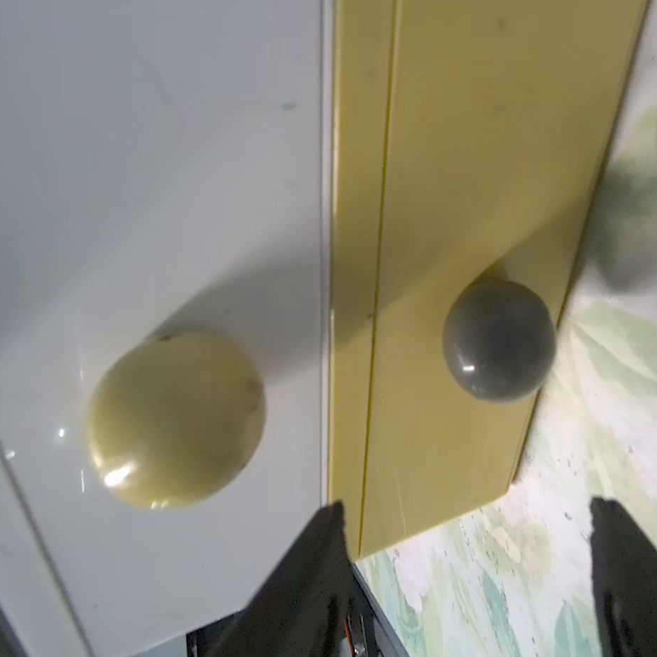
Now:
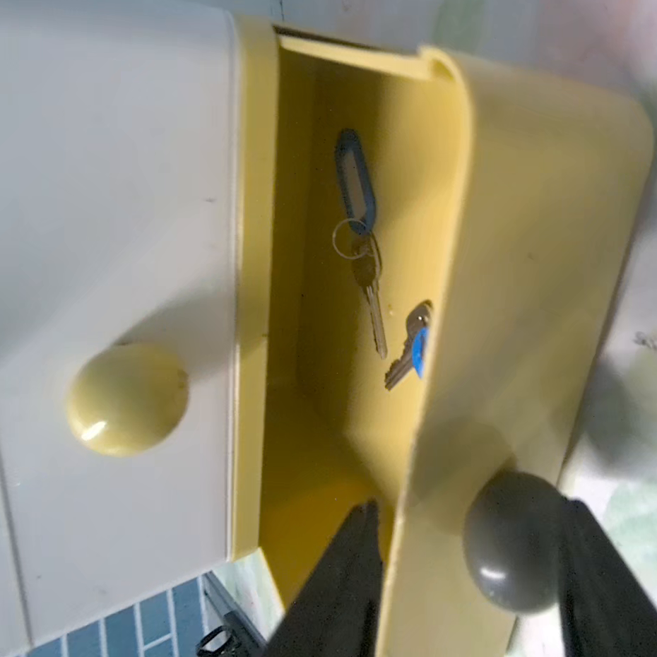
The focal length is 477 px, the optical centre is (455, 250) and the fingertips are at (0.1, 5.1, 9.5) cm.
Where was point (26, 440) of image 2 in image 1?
[47, 463]
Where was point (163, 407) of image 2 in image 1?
[222, 445]
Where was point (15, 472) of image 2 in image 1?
[41, 500]
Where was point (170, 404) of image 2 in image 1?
[234, 437]
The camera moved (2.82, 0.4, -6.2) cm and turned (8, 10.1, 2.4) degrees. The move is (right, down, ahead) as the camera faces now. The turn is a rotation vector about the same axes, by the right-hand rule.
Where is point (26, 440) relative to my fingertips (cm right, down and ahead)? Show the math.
In image 1: (47, 463)
Lens distortion: small
Without the rotation = (47, 463) rotated by (-8, -10.1, -2.4) degrees = (-164, 631)
Parallax in y = 631 − 440 = 191 px
Pixels from centre = 631 − 250 = 381 px
Depth = (focal length × move down − pixels from centre × move ahead) / parallax = (477 × 0.4 − 381 × (-6.2)) / 191 = (190.8 − (-2362.2)) / 191 = 2553 / 191 = 13.4 cm
Right of the camera ≈ -12.1 cm
Down from the camera ≈ 5.0 cm
From the fingertips = (right, down, depth) − fingertips = (-12.1, 5.0, 13.4) − (0.1, 5.1, 9.5) = (-12.2, -0.1, 3.9) cm
If I closed now, would that point be between the fingertips? no
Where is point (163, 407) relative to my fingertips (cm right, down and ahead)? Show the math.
In image 1: (222, 445)
Lens distortion: small
Without the rotation = (222, 445) rotated by (-8, -10.1, -2.4) degrees = (94, 571)
Parallax in y = 571 − 407 = 164 px
Pixels from centre = 571 − 250 = 321 px
Depth = (focal length × move down − pixels from centre × move ahead) / parallax = (477 × 0.4 − 321 × (-6.2)) / 164 = (190.8 − (-1990.2)) / 164 = 2181 / 164 = 13.3 cm
Right of the camera ≈ -8.2 cm
Down from the camera ≈ 4.1 cm
From the fingertips = (right, down, depth) − fingertips = (-8.2, 4.1, 13.3) − (0.1, 5.1, 9.5) = (-8.3, -1.0, 3.8) cm
If I closed now, would that point be between the fingertips? no
